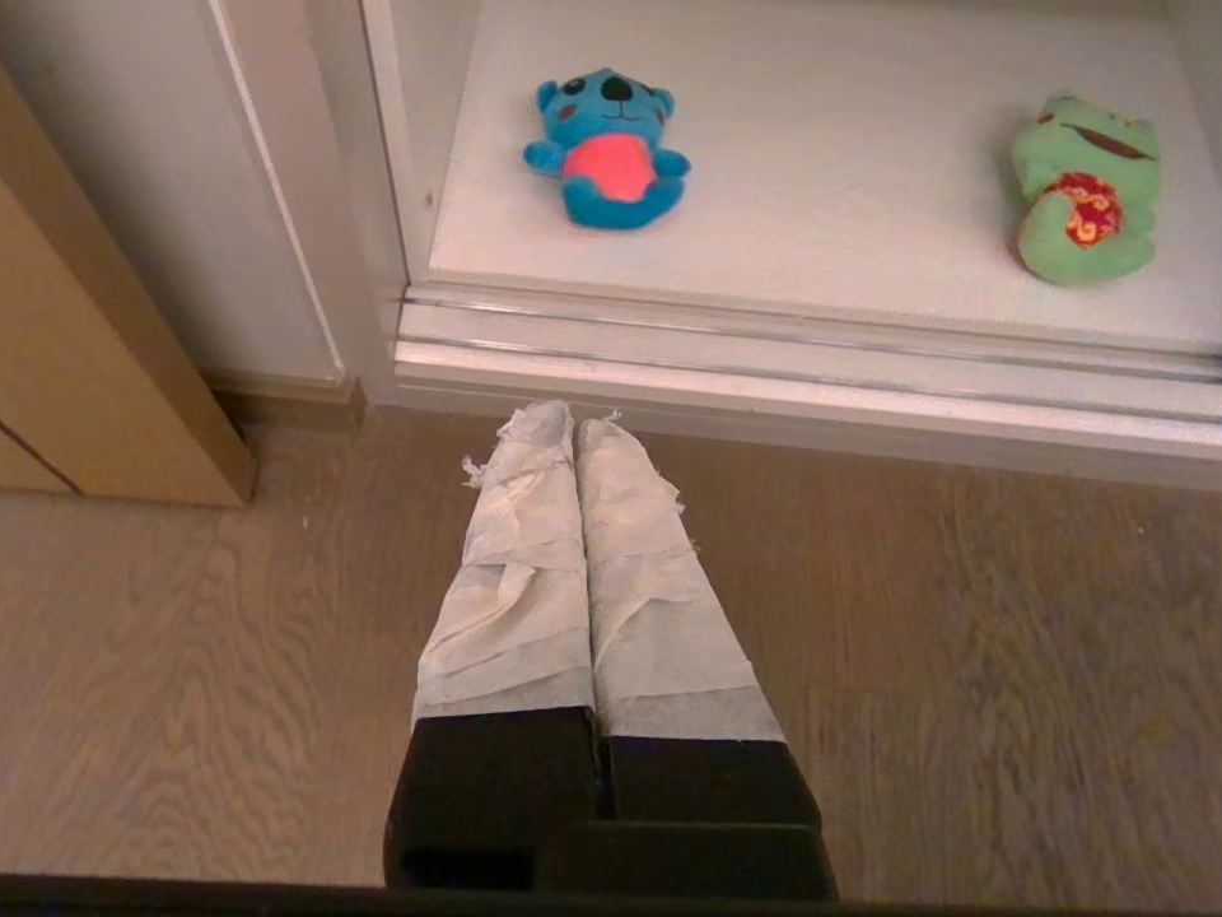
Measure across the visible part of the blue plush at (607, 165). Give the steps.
True size ≈ 15.4 cm
Endpoints: (587, 73), (621, 228)
Size in the image = √((621 - 587)² + (228 - 73)²) = 159 px
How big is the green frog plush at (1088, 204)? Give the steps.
True size ≈ 17.5 cm
Endpoints: (1082, 101), (1093, 283)
Size in the image = √((1093 - 1082)² + (283 - 101)²) = 182 px
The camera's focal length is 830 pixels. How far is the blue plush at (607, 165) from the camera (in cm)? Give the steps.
Depth = focal length × true size / size in the image = 830 × 15.4 / 159 = 80.4 cm
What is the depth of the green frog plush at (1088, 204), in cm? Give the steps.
Depth = focal length × true size / size in the image = 830 × 17.5 / 182 = 79.8 cm
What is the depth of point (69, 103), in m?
0.487
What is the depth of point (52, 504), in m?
0.789
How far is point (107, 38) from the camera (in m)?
0.445
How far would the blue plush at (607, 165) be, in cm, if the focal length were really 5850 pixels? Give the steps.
Depth = focal length × true size / size in the image = 5850 × 15.4 / 159 = 566.6 cm
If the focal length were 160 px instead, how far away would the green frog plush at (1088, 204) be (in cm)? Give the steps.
Depth = focal length × true size / size in the image = 160 × 17.5 / 182 = 15.4 cm
